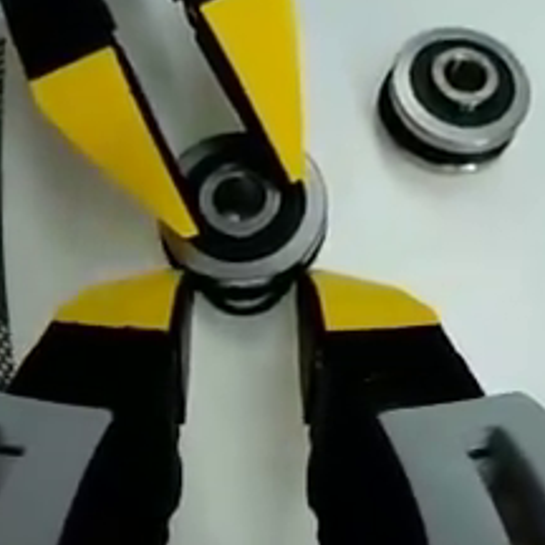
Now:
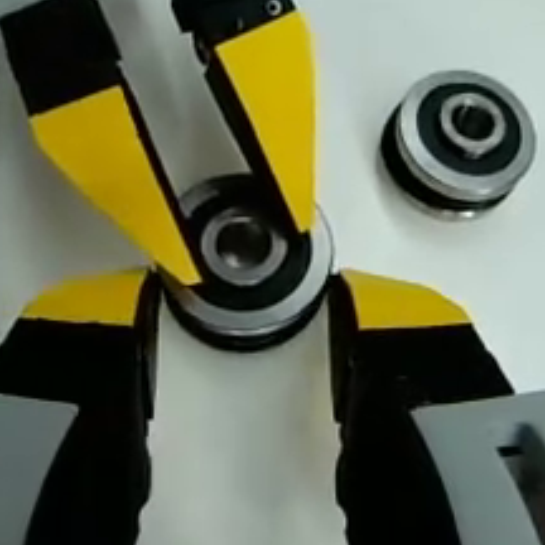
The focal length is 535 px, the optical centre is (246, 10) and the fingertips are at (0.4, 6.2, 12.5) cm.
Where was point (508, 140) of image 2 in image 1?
[501, 91]
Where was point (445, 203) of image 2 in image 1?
[442, 156]
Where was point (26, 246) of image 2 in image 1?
[39, 223]
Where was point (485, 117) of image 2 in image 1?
[478, 70]
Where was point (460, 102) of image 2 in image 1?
[452, 57]
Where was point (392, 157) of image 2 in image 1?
[388, 114]
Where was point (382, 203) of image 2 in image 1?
[380, 159]
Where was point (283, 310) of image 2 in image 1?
[280, 260]
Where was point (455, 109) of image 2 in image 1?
[447, 64]
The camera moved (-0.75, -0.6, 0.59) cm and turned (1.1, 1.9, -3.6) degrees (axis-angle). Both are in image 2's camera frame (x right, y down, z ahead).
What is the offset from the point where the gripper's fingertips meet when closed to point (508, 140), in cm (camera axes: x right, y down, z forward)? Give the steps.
In image 1: (501, 91)
Lens distortion: too large to triangulate
Depth ~ 13.3 cm
Right of the camera ~ 7.3 cm
Down from the camera ~ 3.6 cm
Offset = (right, down, depth) - fingertips = (7.3, 3.6, 13.3) - (0.4, 6.2, 12.5) = (6.9, -2.6, 0.8) cm
Between the fingers? no
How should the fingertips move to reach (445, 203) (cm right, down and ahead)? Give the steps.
In image 1: (442, 156)
Lens distortion: too large to triangulate
Depth ~ 13.1 cm
Right of the camera ~ 5.4 cm
Down from the camera ~ 5.2 cm
Offset = (right, down, depth) - fingertips = (5.4, 5.2, 13.1) - (0.4, 6.2, 12.5) = (5.0, -1.0, 0.6) cm
Between the fingers? maybe
